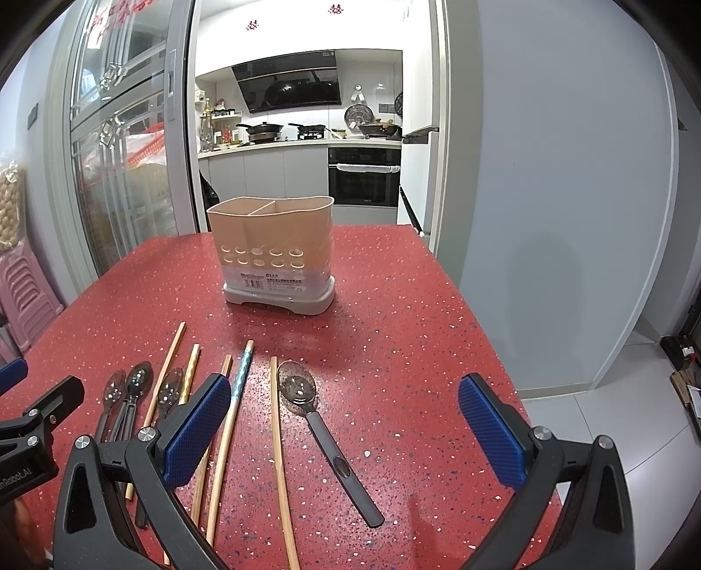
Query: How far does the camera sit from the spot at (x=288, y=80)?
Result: Roughly 1.791 meters from the viewpoint.
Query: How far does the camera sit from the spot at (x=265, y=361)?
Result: Roughly 0.266 meters from the viewpoint.
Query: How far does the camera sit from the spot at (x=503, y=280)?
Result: Roughly 0.548 meters from the viewpoint.
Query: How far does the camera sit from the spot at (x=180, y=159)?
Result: Roughly 0.541 meters from the viewpoint.
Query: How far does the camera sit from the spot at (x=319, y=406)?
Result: Roughly 0.221 meters from the viewpoint.
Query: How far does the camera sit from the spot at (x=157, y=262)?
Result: Roughly 0.491 meters from the viewpoint.
